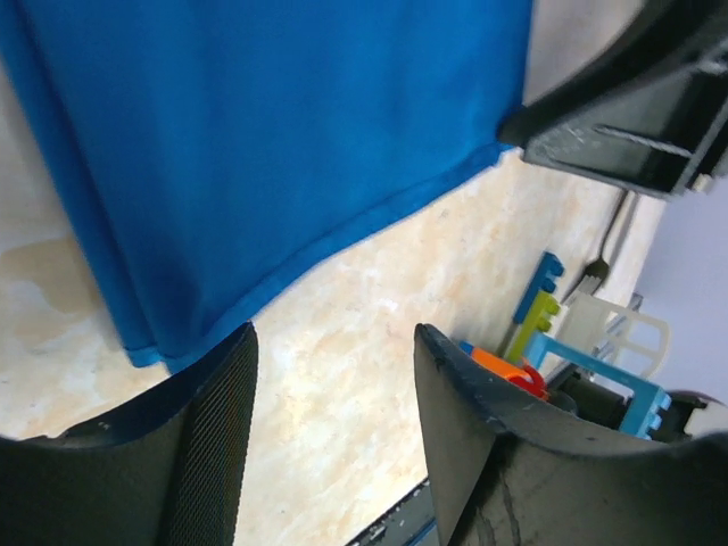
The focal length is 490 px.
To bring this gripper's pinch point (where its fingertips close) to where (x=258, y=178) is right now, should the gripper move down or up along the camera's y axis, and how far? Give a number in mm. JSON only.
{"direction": "up", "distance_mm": 52}

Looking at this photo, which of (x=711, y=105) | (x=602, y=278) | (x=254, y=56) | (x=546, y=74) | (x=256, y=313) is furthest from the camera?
(x=602, y=278)

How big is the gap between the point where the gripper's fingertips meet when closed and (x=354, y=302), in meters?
0.094

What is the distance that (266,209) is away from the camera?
0.582ft

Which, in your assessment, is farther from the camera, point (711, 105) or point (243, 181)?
point (711, 105)

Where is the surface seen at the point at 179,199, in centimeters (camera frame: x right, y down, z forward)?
(-5.7, -2.3, 14.8)

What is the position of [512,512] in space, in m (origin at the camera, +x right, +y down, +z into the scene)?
(0.019, 0.031, 0.064)

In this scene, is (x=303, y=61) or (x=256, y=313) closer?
(x=303, y=61)

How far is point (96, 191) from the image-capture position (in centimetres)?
13.1

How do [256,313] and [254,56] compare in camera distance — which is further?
[256,313]

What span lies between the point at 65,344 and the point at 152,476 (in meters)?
0.102

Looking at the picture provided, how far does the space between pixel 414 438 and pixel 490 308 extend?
11.2 cm

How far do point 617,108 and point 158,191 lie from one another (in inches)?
8.47

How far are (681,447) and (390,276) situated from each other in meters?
0.222

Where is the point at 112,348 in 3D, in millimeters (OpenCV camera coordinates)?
(-81, 24, 154)

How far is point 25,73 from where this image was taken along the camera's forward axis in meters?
0.111

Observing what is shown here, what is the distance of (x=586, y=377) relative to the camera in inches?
24.73

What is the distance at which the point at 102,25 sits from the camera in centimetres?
11.8

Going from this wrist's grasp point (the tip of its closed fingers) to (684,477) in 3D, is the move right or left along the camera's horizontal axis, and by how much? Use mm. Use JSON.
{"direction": "right", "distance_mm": 32}

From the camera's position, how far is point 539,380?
33.6 centimetres

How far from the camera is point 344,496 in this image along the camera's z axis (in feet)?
1.014

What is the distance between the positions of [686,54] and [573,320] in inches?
9.46

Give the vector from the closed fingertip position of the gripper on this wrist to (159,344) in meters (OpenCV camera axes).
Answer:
(-0.058, 0.004, 0.006)

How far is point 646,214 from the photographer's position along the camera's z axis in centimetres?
64.7

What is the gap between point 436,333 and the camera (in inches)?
5.44

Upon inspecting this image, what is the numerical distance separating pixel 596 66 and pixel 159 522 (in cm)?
28.5

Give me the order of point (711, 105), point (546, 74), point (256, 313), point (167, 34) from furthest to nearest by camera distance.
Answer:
1. point (546, 74)
2. point (711, 105)
3. point (256, 313)
4. point (167, 34)
